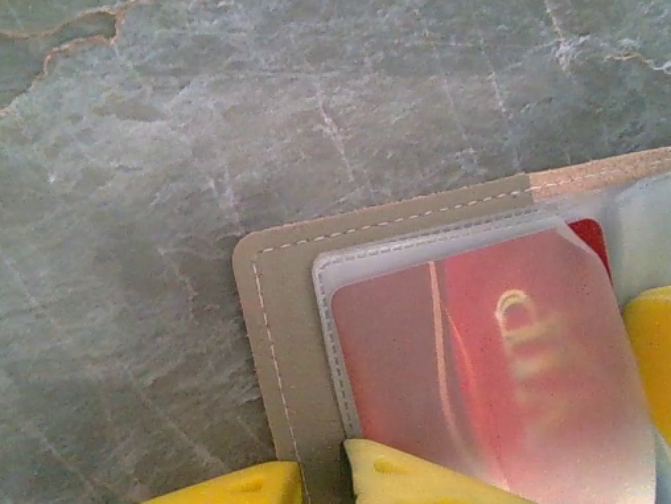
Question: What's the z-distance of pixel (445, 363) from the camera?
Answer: 93 mm

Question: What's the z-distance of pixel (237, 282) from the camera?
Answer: 90 mm

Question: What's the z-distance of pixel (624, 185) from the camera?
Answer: 107 mm

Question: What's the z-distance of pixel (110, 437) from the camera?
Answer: 85 mm

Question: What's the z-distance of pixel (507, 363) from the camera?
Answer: 95 mm

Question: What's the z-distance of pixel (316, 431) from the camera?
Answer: 93 mm

